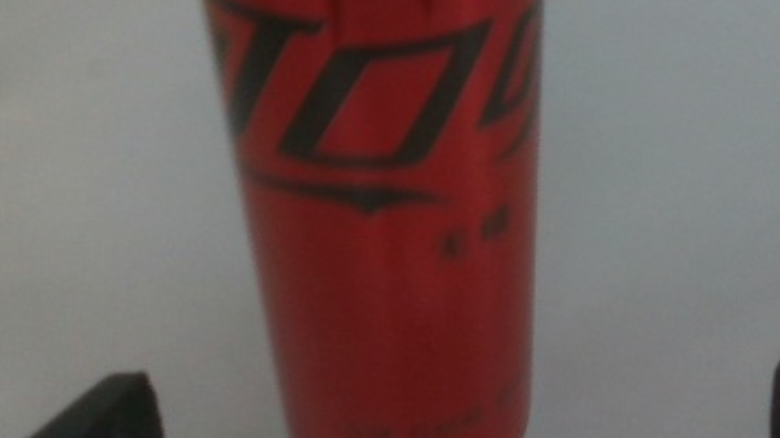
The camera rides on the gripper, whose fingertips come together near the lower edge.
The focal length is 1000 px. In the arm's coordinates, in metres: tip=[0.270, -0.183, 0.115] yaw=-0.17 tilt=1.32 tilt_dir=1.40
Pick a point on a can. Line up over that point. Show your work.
Can: pixel (364, 133)
Where the gripper would land: below the picture
Gap right in the picture ≈ -0.016 m
Gap up in the picture ≈ 0.051 m
Picture right, in the arm's axes = (cos(yaw), sin(yaw)) = (cos(-0.17), sin(-0.17)) = (0.986, -0.169)
Picture up, in the arm's axes = (-sin(yaw), cos(yaw)) = (0.169, 0.986)
Move = gap right · picture right + gap up · picture up = -0.016 · (0.986, -0.169) + 0.051 · (0.169, 0.986) = (-0.007, 0.053) m
Goal = tip + move = (0.270, -0.183) + (-0.007, 0.053) = (0.263, -0.130) m
Distance to move = √((-0.007)² + 0.053²) = 0.053 m
Lined up to begin with (within 0.02 m)? 0.053 ≥ 0.02, so no
